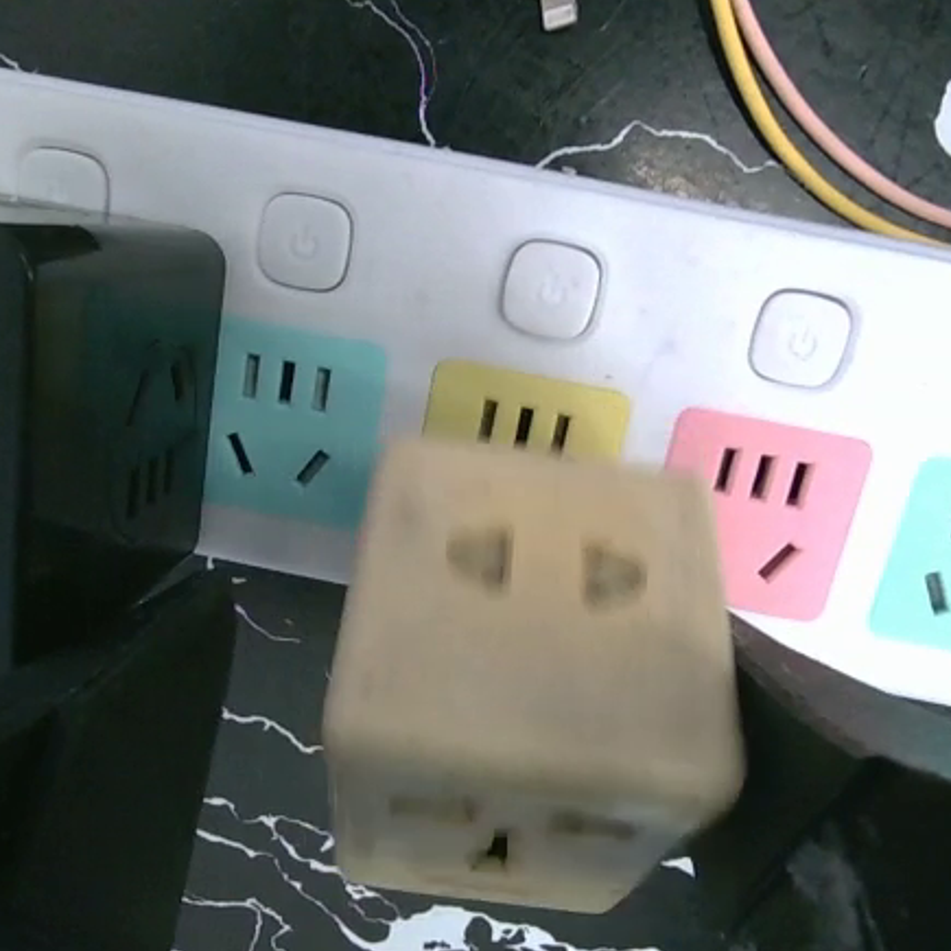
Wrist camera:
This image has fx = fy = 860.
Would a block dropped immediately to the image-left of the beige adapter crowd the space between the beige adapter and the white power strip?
no
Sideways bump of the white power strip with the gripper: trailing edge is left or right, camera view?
left
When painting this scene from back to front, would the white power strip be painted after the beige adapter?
no
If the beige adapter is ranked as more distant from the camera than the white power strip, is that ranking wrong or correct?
wrong
